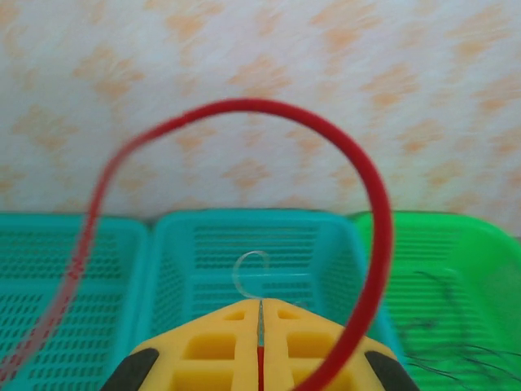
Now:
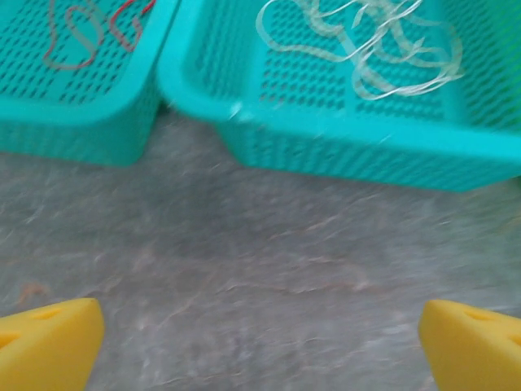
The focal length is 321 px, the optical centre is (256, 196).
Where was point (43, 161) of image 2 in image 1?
out of view
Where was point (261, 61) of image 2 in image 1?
out of view
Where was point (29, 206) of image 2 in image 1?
out of view
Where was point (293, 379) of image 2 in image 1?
out of view
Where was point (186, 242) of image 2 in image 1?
out of view
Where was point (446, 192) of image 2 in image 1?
out of view
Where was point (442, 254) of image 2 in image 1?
out of view
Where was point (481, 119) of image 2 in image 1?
out of view
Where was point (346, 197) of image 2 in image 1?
out of view
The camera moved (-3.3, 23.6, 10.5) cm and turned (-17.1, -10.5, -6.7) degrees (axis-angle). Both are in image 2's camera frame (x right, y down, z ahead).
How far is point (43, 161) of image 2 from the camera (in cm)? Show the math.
Same point in image 1: out of view, so can't triangulate
Estimated depth: about 25.9 cm
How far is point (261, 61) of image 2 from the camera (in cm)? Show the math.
Same point in image 1: out of view, so can't triangulate
Estimated depth: about 31.4 cm
